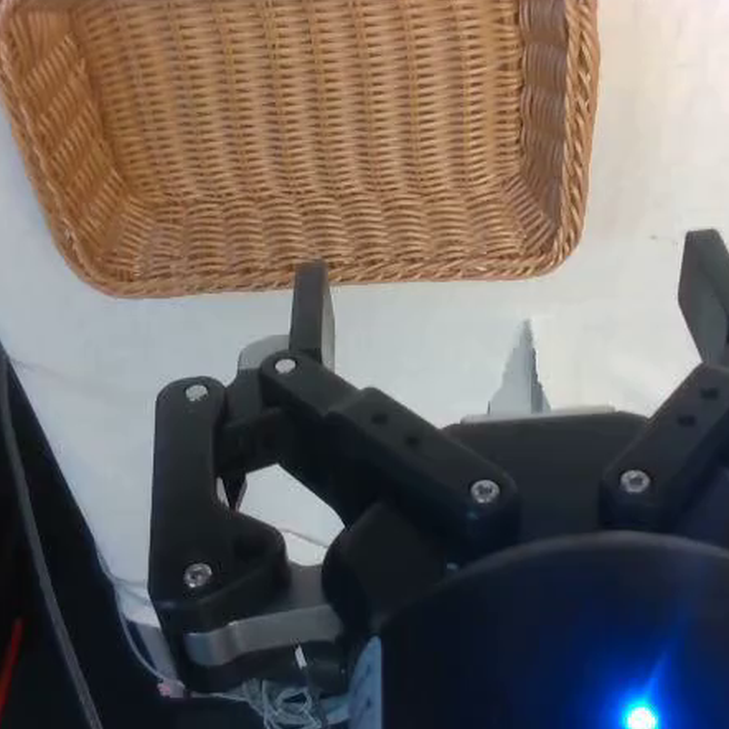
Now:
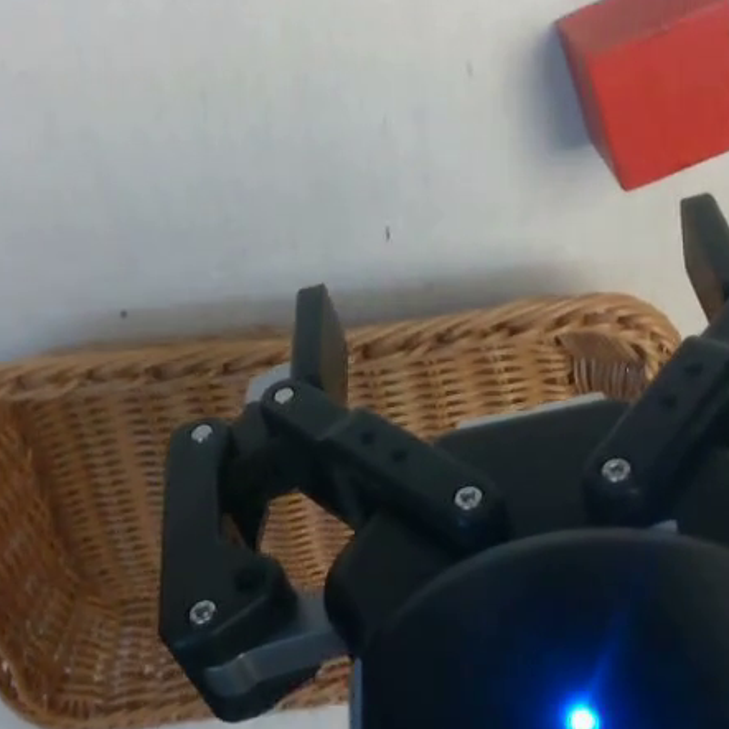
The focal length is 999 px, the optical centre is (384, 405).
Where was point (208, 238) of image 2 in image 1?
out of view
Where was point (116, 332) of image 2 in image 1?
out of view
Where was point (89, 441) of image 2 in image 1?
[130, 54]
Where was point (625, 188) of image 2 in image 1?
out of view
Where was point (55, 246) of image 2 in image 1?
out of view
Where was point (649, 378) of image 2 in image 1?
[568, 4]
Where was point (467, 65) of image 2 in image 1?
out of view
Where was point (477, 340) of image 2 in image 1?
out of view
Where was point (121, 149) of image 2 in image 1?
out of view
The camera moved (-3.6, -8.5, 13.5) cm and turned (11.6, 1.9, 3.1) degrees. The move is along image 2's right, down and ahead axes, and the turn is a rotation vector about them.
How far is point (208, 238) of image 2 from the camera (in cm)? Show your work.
In image 1: out of view, so can't triangulate
Depth by eye: about 39.7 cm
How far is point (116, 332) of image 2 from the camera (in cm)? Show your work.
In image 1: out of view, so can't triangulate
Depth by eye: about 41.8 cm
